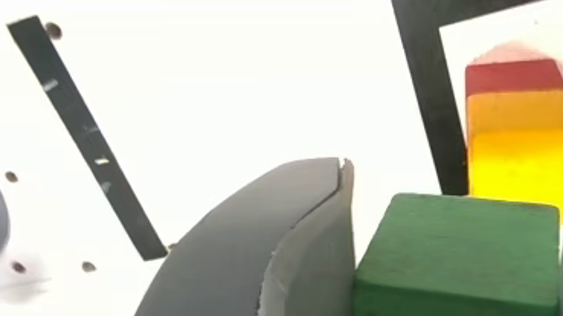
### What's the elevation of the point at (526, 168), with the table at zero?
It's 86 mm up.

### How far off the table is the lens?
It's 280 mm up.

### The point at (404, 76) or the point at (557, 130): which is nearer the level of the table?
It's the point at (404, 76).

